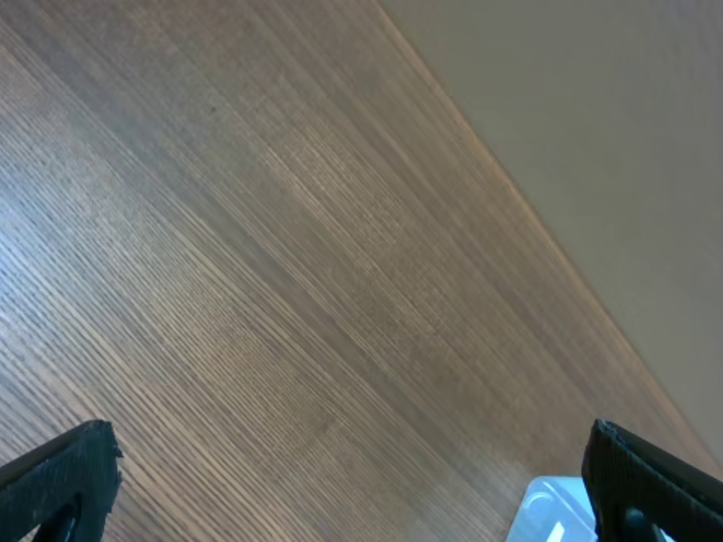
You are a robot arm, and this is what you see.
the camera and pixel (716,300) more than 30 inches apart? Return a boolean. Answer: false
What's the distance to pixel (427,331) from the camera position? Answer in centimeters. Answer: 35.4 centimeters
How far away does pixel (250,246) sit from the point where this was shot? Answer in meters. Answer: 0.299 meters
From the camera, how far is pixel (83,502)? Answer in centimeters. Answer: 8.3 centimeters
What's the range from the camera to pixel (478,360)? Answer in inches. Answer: 14.6 inches
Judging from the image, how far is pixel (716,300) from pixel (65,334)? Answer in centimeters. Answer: 48.0 centimeters
